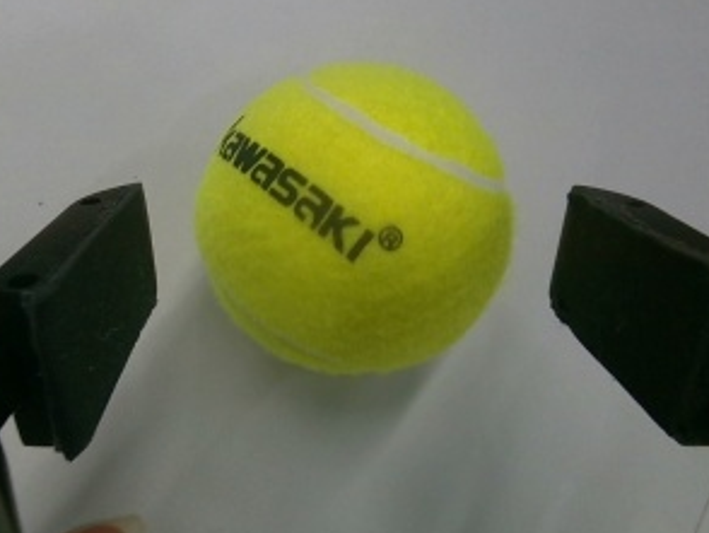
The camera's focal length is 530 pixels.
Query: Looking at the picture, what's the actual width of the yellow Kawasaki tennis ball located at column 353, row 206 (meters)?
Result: Somewhere near 0.061 meters.
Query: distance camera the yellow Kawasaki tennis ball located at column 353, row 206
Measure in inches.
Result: The camera is 3.4 inches from the yellow Kawasaki tennis ball located at column 353, row 206.
